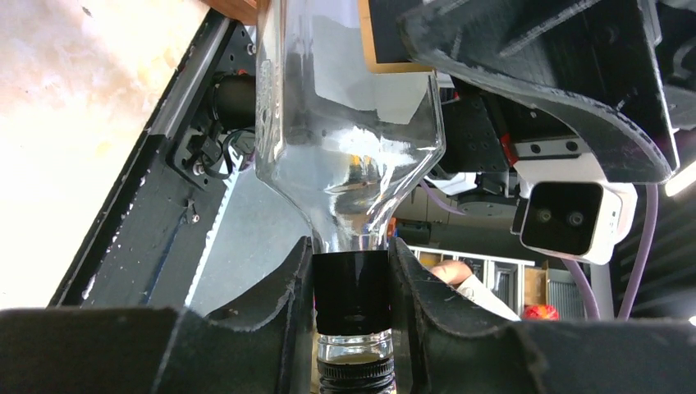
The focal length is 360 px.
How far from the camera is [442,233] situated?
393.3cm

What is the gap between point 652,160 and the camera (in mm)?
132

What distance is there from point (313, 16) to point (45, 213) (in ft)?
0.781

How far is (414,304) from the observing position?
0.079 m

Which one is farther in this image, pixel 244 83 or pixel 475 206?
pixel 475 206

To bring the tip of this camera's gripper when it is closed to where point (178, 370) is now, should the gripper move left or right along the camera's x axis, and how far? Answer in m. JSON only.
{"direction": "left", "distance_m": 0.016}

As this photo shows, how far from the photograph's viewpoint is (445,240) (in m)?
3.908

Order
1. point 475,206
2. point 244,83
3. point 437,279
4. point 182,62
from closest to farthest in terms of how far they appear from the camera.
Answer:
point 437,279 < point 182,62 < point 244,83 < point 475,206

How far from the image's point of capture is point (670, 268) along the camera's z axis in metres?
2.663

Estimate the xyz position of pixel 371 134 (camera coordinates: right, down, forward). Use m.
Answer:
(0.006, -0.021, 0.120)

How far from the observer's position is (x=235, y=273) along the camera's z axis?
0.472m

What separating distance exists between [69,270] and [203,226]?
0.478 ft

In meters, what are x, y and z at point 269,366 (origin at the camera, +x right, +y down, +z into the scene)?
(-0.013, 0.027, 0.056)

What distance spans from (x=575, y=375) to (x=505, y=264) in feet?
13.398

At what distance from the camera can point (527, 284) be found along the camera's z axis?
3584 mm

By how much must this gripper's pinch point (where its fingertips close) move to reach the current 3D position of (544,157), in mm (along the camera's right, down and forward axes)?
(107, -42, 49)

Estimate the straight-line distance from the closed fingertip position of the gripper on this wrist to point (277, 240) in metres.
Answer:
0.474

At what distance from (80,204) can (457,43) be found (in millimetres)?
285

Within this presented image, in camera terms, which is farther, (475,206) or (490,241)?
(490,241)

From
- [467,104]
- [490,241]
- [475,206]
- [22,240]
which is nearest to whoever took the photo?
[467,104]

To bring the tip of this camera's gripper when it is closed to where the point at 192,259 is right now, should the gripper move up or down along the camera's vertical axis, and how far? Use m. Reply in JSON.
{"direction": "down", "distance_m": 0.049}

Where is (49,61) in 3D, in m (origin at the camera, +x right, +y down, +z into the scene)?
(-0.200, -0.089, 0.230)

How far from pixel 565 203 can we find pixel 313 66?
0.532 feet

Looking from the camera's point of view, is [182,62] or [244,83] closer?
[182,62]

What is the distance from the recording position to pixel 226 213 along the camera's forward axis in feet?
1.451

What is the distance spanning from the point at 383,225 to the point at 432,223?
12.988ft

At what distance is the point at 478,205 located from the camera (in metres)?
0.441
